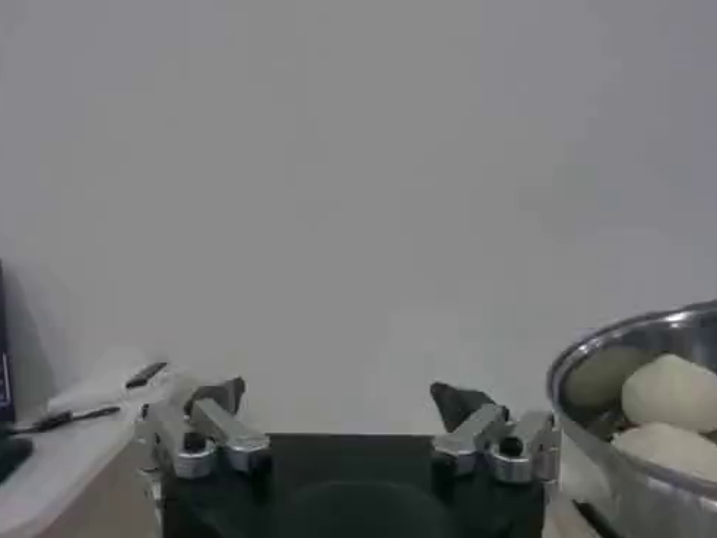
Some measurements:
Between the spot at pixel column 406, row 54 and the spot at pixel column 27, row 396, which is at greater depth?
the spot at pixel column 27, row 396
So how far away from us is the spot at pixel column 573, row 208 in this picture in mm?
656 millimetres
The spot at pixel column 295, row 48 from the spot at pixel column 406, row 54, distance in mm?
151 millimetres
